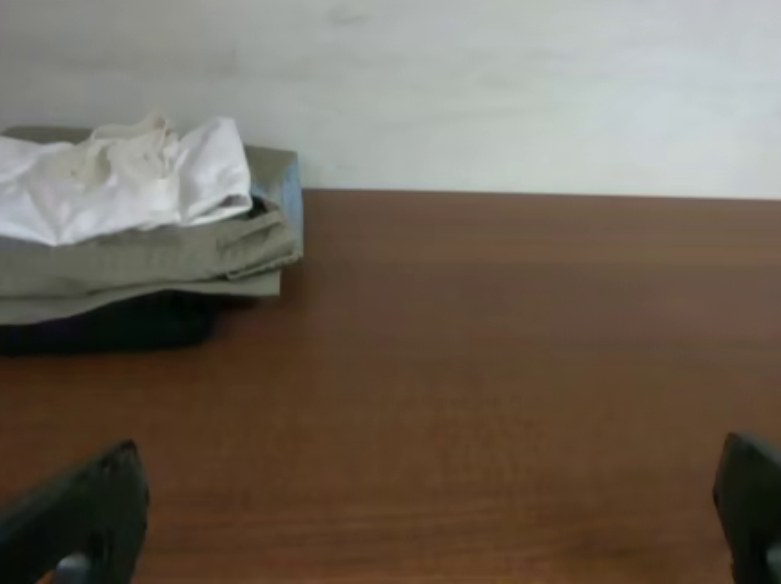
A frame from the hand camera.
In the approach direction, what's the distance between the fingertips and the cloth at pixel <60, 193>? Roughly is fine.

Roughly 13 in ahead of the tips.

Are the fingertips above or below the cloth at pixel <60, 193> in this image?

In the image, the fingertips are below the cloth at pixel <60, 193>.

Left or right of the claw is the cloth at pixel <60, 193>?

For the cloth at pixel <60, 193>, it's left.

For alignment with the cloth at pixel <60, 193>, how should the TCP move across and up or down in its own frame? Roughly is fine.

Move the gripper 10 in left and 3 in down.

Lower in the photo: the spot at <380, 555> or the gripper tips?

The spot at <380, 555> is lower in the photo.

